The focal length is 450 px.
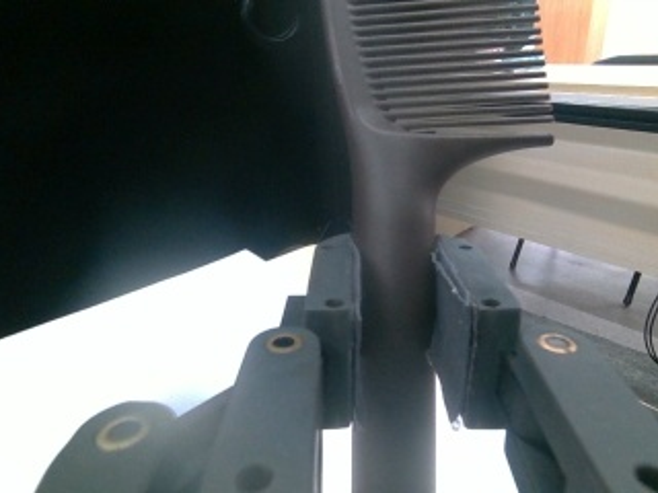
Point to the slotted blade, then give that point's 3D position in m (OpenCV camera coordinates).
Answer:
[447,62], at (0.024, -0.037, 0.089)

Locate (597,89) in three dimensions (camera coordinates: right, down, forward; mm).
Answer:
(669, -393, 1071)

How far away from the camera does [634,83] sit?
3.450 ft

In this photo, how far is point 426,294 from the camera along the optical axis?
9.2 centimetres

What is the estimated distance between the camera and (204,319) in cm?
40.4

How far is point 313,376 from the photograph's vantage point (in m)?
0.062

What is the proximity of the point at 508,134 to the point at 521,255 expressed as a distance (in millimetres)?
1943

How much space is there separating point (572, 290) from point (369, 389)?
5.718ft

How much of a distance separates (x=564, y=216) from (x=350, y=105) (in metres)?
1.420

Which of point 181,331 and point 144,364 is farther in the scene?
point 181,331

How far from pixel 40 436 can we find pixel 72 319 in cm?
15.1

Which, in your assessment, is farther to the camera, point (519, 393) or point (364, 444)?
point (364, 444)

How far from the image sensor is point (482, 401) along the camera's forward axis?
0.248ft

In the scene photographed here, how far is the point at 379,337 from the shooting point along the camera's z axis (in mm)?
94

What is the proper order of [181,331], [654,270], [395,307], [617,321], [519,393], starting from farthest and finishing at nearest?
[617,321] → [654,270] → [181,331] → [395,307] → [519,393]

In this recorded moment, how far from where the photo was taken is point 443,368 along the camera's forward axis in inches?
3.42

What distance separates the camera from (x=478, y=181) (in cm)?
153.4

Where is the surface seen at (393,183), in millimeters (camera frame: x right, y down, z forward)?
(13, -12, 88)
